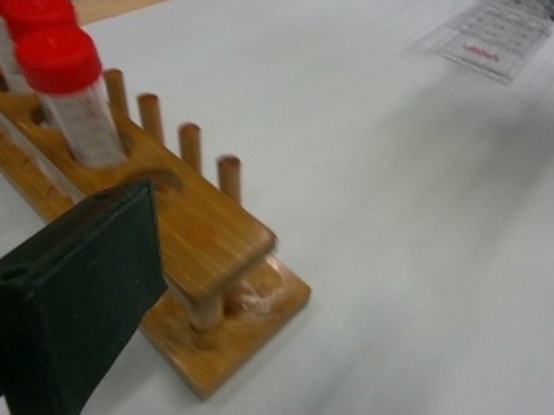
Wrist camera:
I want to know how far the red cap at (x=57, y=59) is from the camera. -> roughly 12.3 cm
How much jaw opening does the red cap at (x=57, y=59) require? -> roughly 2.1 cm
